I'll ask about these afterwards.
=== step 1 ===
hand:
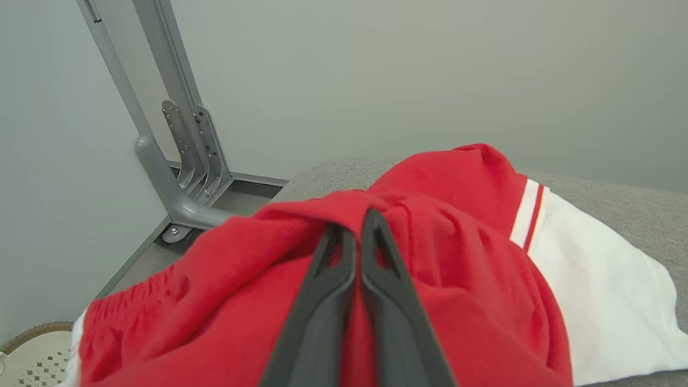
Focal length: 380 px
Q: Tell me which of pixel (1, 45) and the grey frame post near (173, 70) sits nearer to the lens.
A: Going with pixel (1, 45).
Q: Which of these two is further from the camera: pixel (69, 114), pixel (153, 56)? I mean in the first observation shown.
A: Pixel (153, 56) is the more distant one.
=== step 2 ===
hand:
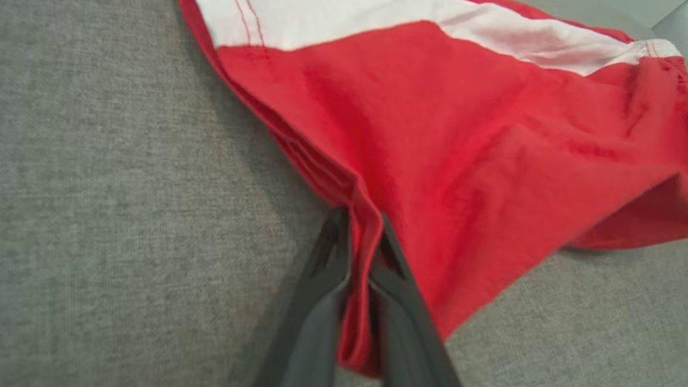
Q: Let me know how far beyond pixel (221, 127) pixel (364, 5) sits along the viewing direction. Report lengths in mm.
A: Around 54 mm deeper.
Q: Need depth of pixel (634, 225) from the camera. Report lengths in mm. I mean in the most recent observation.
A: About 170 mm from the camera.
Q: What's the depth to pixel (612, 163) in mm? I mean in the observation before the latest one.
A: Its depth is about 529 mm.
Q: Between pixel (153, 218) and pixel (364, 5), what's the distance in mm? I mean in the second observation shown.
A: roughly 132 mm
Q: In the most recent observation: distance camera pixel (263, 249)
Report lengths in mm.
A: The depth is 105 mm.
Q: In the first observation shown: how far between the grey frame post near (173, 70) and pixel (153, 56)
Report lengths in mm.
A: They're about 42 mm apart.
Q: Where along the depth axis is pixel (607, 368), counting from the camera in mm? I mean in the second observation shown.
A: About 143 mm.
